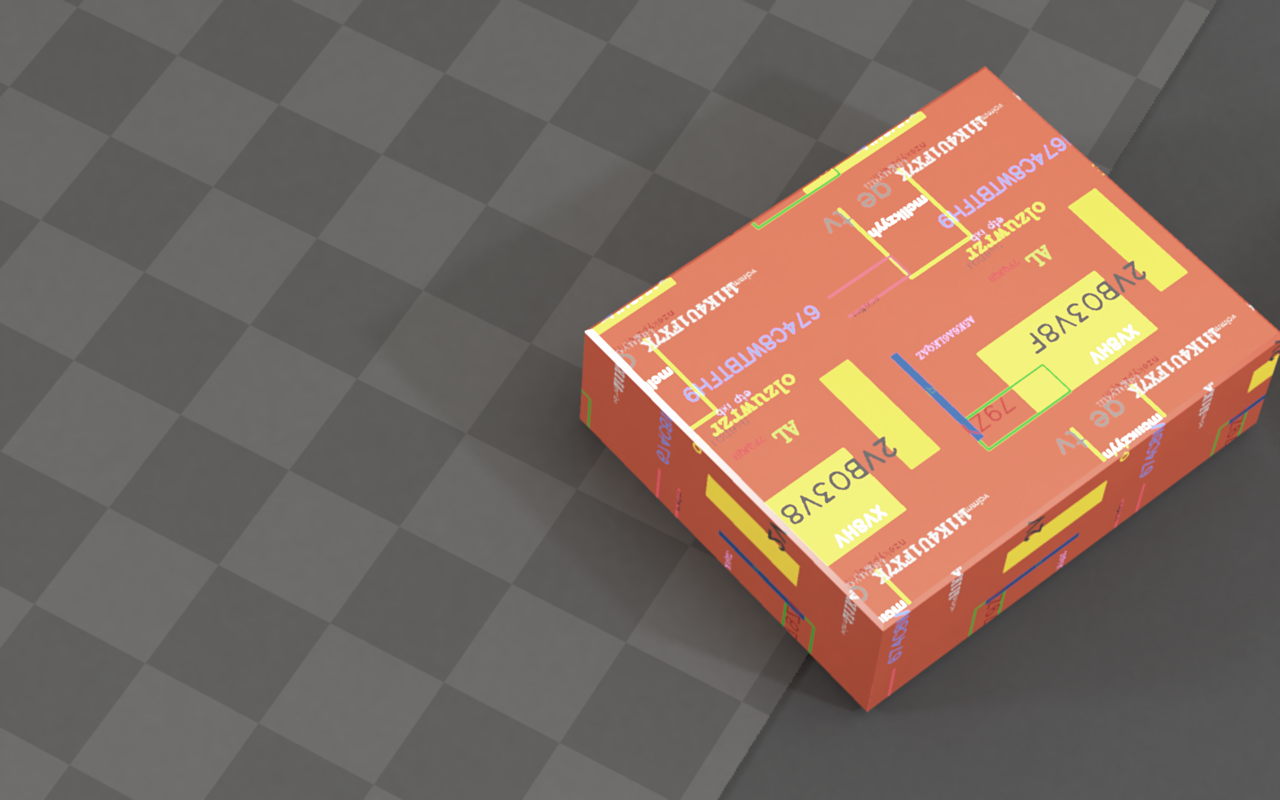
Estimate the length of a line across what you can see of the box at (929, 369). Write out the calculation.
Actual size ≈ 9.3 cm
Edges: (700, 541), (1144, 210)
Size in the image = √((1144 − 700)² + (541 − 210)²) = 554 px
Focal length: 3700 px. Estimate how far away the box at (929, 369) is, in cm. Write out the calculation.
Distance = focal length × actual size ÷ size in the image = 3700 × 9.3 ÷ 554 = 62.1 cm
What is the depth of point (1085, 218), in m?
0.62
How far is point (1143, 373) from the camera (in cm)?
60.0
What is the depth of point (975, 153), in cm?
62.3
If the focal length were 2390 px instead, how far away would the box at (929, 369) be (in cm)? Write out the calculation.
Distance = focal length × actual size ÷ size in the image = 2390 × 9.3 ÷ 554 = 40.1 cm
